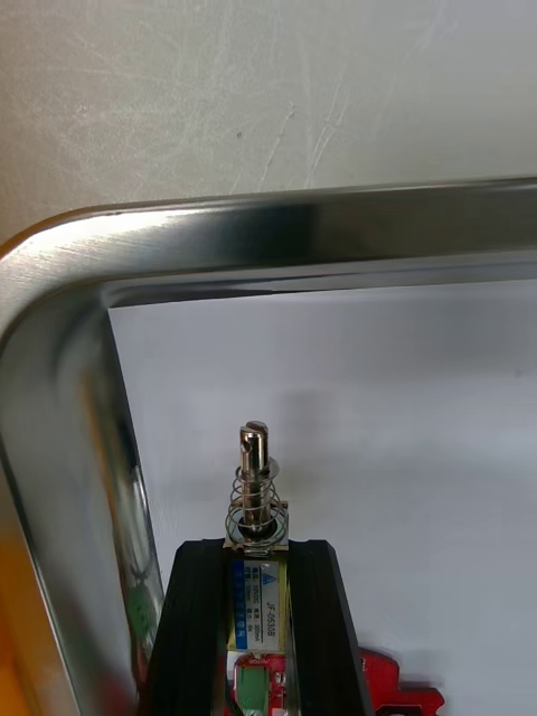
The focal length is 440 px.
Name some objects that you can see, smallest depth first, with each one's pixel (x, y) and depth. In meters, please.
1. stainless steel tray: [72, 490]; 0.106 m
2. red plastic part: [382, 672]; 0.144 m

